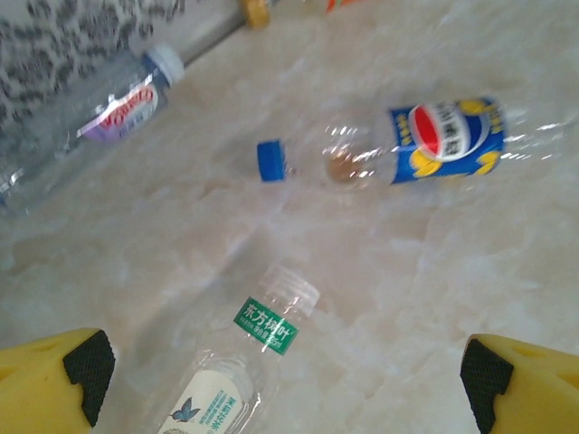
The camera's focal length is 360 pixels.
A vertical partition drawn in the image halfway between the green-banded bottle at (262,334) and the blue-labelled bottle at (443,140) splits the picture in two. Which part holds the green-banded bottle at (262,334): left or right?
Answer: Left
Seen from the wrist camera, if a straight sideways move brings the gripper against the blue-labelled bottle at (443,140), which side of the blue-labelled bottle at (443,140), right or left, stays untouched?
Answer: Right
